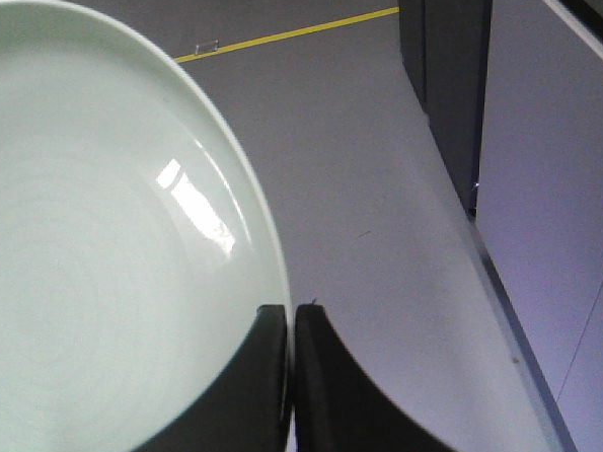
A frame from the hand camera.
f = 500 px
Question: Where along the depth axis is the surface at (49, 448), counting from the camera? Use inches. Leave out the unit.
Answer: 6.4

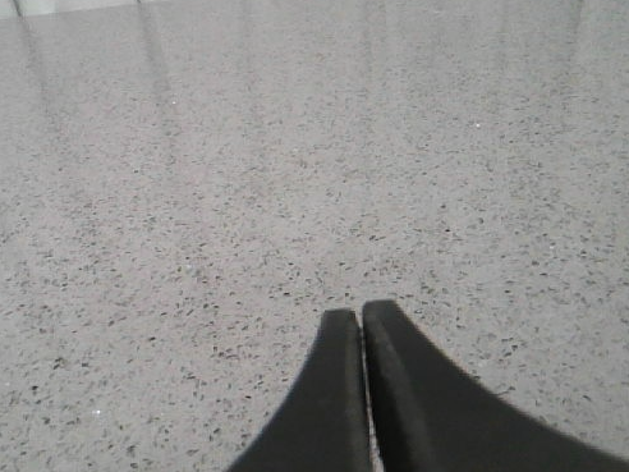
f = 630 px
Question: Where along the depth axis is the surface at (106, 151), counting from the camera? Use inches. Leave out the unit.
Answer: 14.6

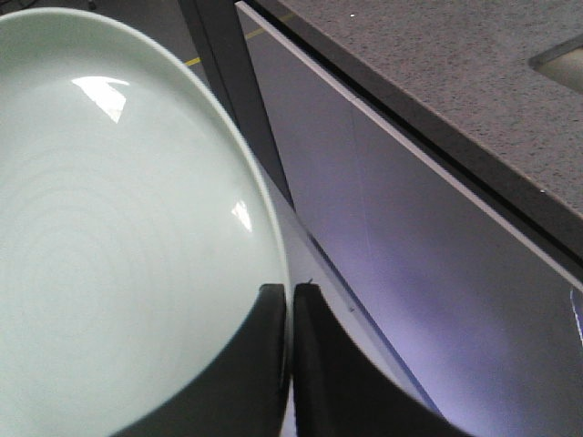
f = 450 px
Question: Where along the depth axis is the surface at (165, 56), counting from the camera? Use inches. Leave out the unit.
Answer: 5.6

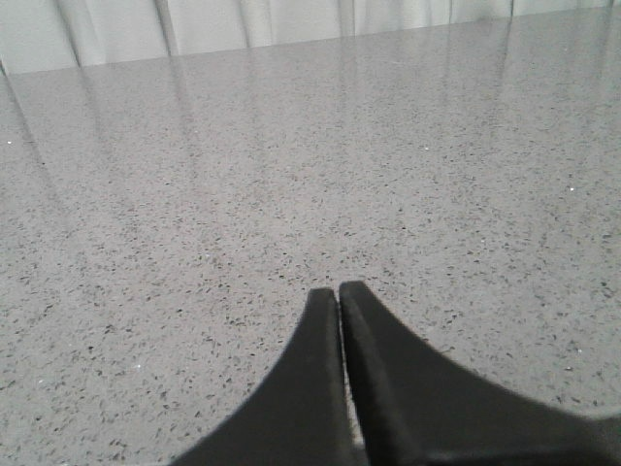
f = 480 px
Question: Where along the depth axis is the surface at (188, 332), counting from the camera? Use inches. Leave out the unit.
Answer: 8.6

